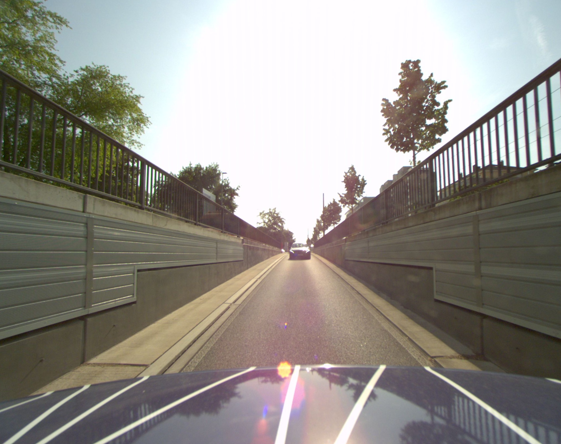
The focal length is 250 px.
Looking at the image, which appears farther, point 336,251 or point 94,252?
point 336,251

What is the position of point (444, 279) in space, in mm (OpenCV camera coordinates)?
(2431, 849, 3508)

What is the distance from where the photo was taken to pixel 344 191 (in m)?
17.5

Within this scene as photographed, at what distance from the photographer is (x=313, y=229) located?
1853 inches

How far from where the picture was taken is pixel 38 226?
2792 millimetres

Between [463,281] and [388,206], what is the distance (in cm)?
369

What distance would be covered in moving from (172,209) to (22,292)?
11.8ft

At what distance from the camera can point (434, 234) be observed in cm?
397

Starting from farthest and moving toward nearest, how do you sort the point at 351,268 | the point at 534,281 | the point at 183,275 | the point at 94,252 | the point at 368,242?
the point at 351,268 > the point at 368,242 > the point at 183,275 > the point at 94,252 > the point at 534,281

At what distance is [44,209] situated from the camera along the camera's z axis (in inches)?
115

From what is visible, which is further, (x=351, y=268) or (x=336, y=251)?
(x=336, y=251)

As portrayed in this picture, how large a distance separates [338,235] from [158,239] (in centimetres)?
1175

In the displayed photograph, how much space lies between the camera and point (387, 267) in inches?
234

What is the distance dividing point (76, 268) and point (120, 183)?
5.65 ft

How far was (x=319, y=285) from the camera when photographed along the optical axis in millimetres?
8841

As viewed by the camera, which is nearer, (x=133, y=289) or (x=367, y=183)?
(x=133, y=289)

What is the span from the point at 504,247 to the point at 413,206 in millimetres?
2823

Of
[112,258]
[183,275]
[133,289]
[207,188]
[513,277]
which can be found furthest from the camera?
[207,188]

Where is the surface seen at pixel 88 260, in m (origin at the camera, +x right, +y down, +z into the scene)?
(-2.42, 0.50, 3.36)

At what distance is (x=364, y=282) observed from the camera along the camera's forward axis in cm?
816

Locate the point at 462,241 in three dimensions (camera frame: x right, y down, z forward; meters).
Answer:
(2.41, 0.25, 3.15)

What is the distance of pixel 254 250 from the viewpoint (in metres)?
15.0

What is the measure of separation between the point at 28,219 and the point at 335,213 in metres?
25.8
